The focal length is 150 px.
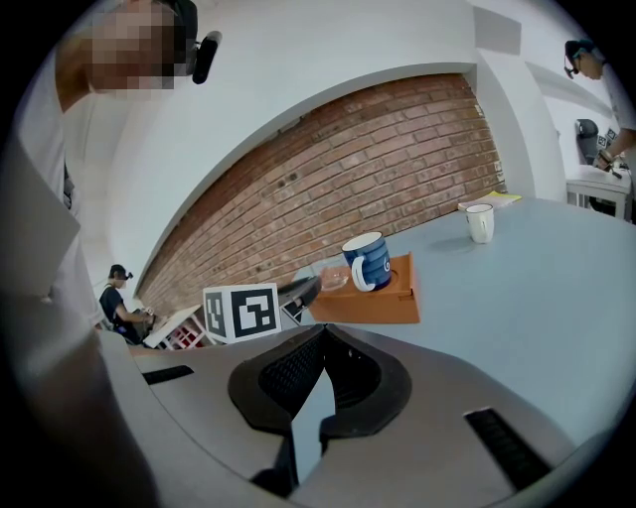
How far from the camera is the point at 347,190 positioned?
25.23 inches

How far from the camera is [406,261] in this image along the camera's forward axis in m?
0.29

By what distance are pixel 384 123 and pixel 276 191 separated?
1.932 feet

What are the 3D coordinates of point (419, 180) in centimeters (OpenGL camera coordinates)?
(42.2, 33.0, -56.2)

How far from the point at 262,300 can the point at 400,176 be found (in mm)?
701

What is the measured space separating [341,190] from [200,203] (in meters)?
0.90

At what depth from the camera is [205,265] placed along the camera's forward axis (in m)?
0.98

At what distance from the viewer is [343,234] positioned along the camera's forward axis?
28.26 inches

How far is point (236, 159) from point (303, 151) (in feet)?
1.11

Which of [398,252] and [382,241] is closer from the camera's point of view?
[382,241]

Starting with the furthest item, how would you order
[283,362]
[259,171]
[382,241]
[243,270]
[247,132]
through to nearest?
[243,270]
[259,171]
[247,132]
[382,241]
[283,362]

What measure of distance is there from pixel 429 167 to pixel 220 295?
0.82 meters

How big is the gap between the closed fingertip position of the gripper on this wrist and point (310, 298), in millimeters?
142

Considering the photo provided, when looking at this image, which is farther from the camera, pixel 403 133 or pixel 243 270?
pixel 243 270

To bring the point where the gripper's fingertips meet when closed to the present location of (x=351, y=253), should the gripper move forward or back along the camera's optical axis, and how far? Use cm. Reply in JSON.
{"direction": "forward", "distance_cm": 13.5}

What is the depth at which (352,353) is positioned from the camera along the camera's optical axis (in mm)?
74

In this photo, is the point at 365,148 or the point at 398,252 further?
the point at 365,148

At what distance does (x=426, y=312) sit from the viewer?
24.1 cm

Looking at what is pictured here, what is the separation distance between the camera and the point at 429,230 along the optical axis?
0.53 m

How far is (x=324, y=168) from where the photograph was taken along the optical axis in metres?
0.62

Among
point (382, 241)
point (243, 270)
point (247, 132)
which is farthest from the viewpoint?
point (243, 270)

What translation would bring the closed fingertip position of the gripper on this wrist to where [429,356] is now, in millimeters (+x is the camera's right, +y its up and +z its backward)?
(62, 0, 47)

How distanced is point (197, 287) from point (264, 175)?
1.19 meters

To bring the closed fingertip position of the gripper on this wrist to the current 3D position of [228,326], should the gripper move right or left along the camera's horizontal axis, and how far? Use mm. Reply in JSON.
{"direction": "left", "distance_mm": 94}

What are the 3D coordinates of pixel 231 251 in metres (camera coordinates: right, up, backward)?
(-0.605, 0.017, -0.879)

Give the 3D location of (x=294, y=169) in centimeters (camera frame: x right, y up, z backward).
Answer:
(-14.1, 39.9, -64.1)

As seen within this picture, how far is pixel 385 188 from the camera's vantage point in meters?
0.61
